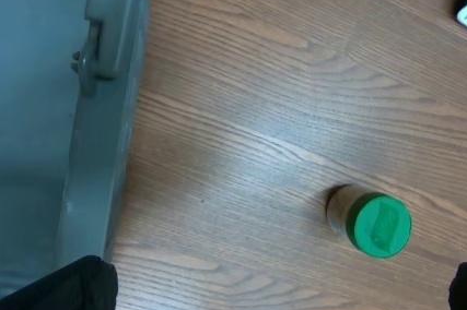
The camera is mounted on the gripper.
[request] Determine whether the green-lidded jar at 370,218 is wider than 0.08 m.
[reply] no
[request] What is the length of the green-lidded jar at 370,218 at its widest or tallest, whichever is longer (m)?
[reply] approximately 0.100 m
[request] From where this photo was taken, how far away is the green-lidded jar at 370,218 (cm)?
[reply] approximately 36.1 cm
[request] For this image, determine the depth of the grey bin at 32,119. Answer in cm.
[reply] approximately 35.9 cm
